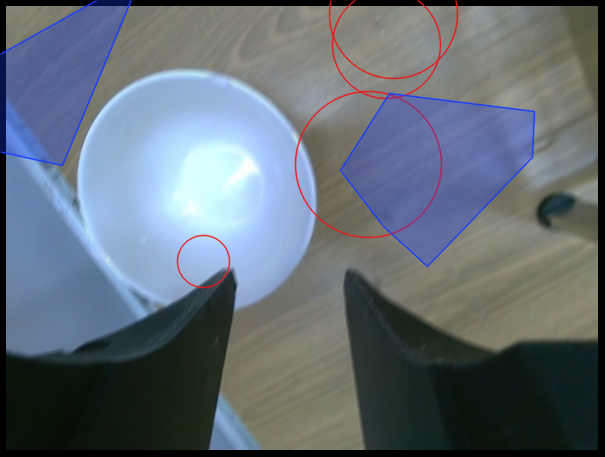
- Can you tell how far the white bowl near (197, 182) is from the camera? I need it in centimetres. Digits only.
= 22.2
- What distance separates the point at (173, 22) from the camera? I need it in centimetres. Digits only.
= 21.2
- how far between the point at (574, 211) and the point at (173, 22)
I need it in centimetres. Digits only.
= 26.0
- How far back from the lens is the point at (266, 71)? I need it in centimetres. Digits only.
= 21.6
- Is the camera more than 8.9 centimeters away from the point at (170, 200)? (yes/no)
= yes
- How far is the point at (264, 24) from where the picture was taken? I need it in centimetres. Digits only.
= 21.0
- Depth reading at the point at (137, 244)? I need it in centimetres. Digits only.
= 19.6
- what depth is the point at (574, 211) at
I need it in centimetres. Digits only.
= 20.9
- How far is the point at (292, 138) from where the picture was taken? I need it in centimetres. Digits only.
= 16.4
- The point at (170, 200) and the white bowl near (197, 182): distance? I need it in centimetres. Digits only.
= 1.9
